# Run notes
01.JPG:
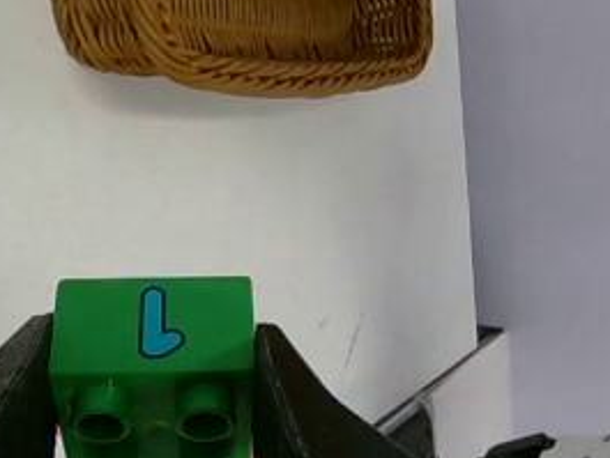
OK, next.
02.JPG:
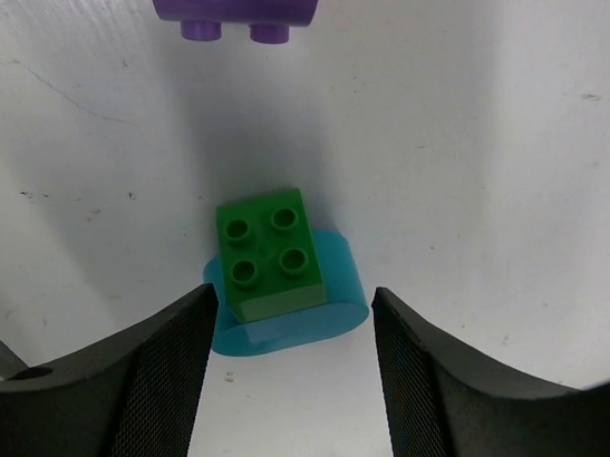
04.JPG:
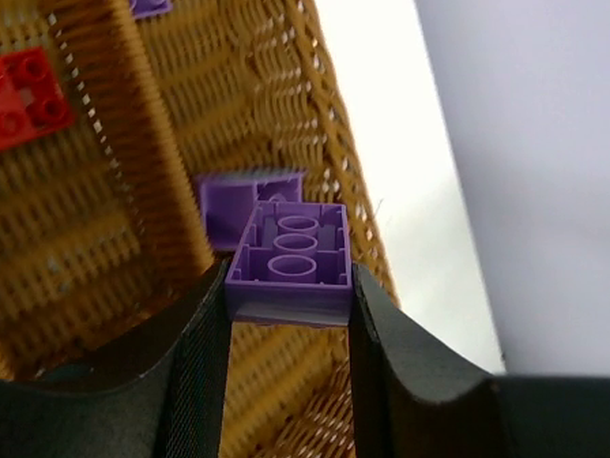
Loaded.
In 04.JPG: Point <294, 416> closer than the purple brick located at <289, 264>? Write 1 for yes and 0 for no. 0
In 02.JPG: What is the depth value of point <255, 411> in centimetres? 25.6 centimeters
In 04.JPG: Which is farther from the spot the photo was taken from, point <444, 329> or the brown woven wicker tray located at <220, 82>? Point <444, 329>
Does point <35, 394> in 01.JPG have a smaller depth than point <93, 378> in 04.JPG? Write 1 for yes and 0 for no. 0
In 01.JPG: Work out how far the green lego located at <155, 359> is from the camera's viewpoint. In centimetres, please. 13.3 centimeters
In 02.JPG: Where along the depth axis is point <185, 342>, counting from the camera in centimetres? 11.6 centimeters
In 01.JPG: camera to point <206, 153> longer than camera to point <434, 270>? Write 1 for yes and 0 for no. 0
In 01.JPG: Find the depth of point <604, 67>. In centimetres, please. 79.7 centimeters
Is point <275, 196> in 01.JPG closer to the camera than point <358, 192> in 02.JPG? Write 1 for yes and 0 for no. 0
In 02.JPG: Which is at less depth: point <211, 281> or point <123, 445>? Point <123, 445>
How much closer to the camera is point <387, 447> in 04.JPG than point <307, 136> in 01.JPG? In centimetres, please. 52.4 centimeters
